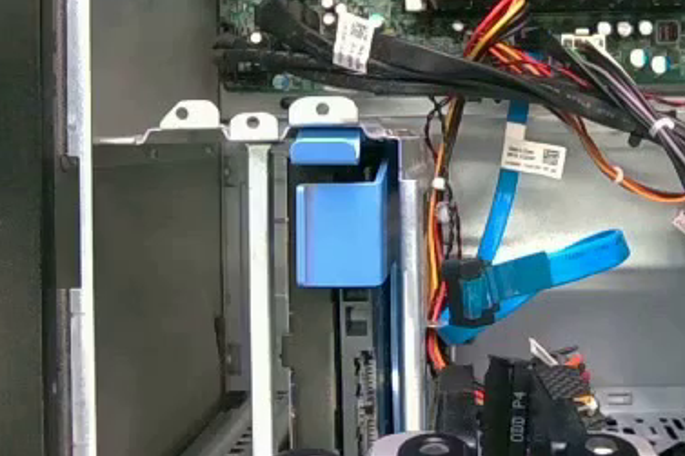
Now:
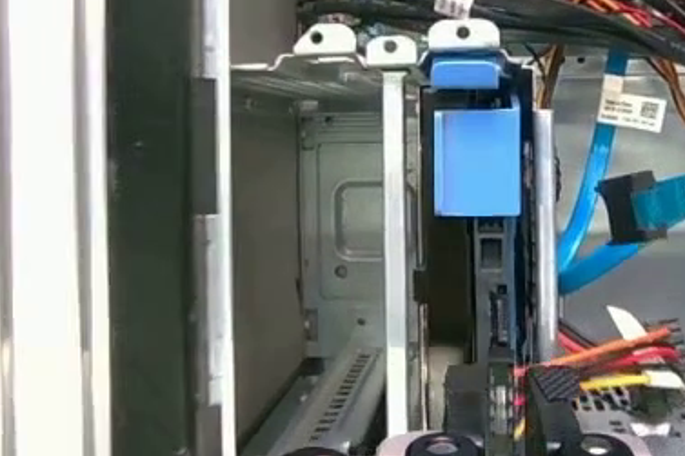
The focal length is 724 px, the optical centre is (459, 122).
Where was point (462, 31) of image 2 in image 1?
[321, 108]
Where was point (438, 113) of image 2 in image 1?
[300, 187]
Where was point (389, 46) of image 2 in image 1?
[252, 122]
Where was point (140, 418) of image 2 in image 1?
out of view
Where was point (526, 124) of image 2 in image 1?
[388, 196]
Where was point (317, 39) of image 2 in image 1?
[182, 114]
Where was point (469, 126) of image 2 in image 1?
[331, 199]
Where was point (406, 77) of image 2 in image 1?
[272, 148]
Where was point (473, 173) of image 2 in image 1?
[335, 245]
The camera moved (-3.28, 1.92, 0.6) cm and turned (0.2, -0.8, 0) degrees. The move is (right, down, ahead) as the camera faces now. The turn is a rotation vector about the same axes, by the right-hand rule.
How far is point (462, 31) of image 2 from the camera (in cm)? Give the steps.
Same point in image 1: (321, 108)
Lens distortion: small
With the camera's turn undone = (321, 108) rotated by (-0.2, 0.8, 0) degrees = (331, 111)
Parallax in x = 331 − 462 = -131 px
Pixels from centre = 331 − 459 = -128 px
Depth = (focal length × move right − pixels from centre × move ahead) ÷ parallax = (724 × (-3.28) − (-128) × 0.6) ÷ (-131) = (-2374.72 − (-76.8)) ÷ (-131) = -2297.92 ÷ (-131) = 17.5 cm
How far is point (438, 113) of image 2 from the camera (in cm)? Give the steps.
Same point in image 1: (300, 187)
Lens distortion: small
With the camera's turn undone = (300, 187) rotated by (-0.2, 0.8, 0) degrees = (311, 189)
Parallax in x = 311 − 438 = -127 px
Pixels from centre = 311 − 459 = -148 px
Depth = (focal length × move right − pixels from centre × move ahead) ÷ parallax = (724 × (-3.28) − (-148) × 0.6) ÷ (-127) = (-2374.72 − (-88.8)) ÷ (-127) = -2285.92 ÷ (-127) = 18.0 cm
